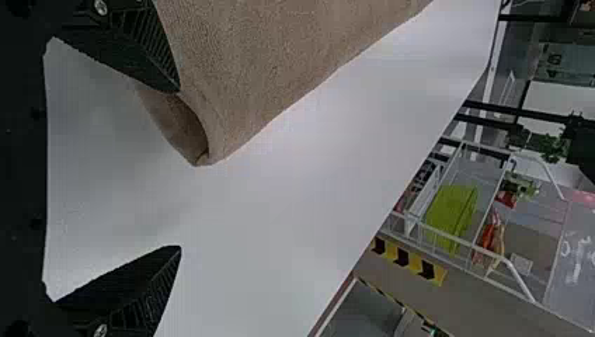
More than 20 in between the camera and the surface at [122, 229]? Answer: No.
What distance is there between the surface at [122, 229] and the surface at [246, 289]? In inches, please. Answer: Approx. 7.3 in.
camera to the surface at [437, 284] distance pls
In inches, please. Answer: Approx. 83.2 in.
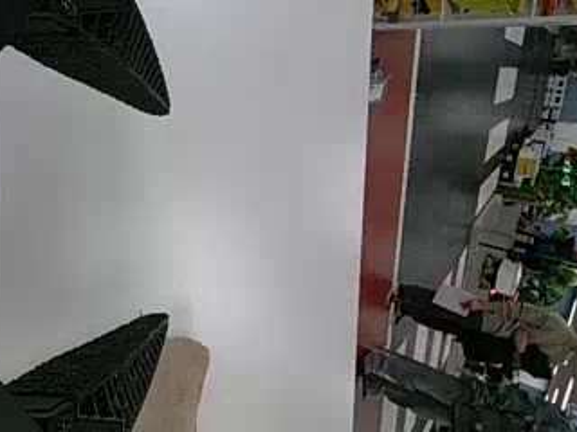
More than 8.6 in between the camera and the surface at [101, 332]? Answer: Yes.
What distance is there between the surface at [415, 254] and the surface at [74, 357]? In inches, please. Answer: Approx. 156.2 in.
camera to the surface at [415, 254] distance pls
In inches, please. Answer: Approx. 151.9 in.
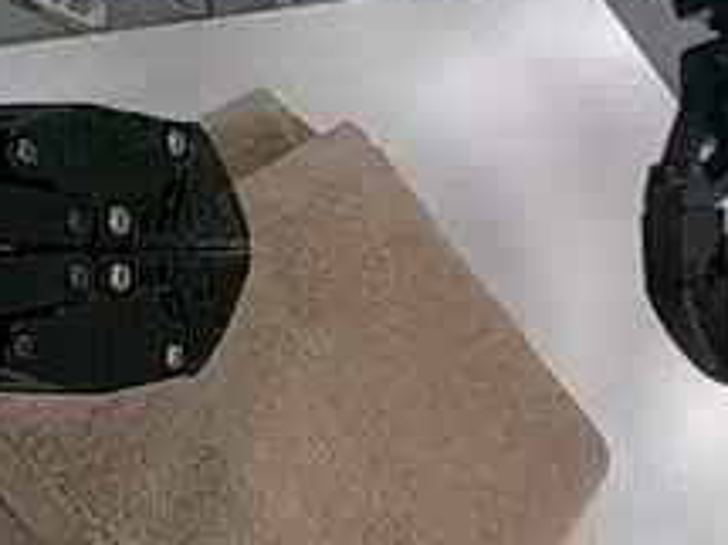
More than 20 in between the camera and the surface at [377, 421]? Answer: No.
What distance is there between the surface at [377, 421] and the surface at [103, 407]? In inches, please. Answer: Approx. 3.1 in.
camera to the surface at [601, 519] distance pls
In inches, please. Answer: Approx. 13.9 in.
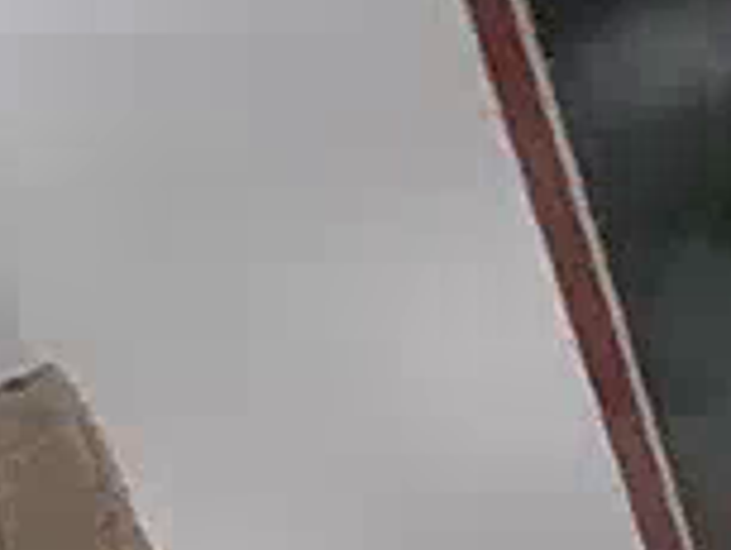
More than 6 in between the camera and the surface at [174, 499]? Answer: Yes.
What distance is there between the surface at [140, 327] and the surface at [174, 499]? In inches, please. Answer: Approx. 2.3 in.
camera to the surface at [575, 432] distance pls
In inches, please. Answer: Approx. 24.9 in.
